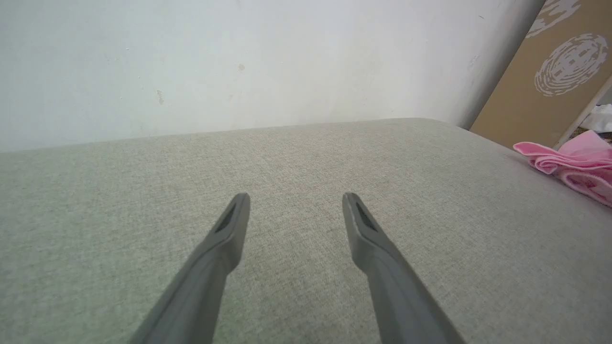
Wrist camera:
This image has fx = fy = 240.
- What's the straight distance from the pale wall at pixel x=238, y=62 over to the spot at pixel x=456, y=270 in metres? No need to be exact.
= 0.39
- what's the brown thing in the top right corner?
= It looks like a cardboard box or panel with white printed marks on it.
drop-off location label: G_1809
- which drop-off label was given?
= G_1809
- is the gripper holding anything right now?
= No, it's empty.
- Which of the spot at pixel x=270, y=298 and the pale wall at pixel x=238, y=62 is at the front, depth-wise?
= spot at pixel x=270, y=298
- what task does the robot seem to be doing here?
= It's not clear; the open gripper is just over a mostly bare grey surface.
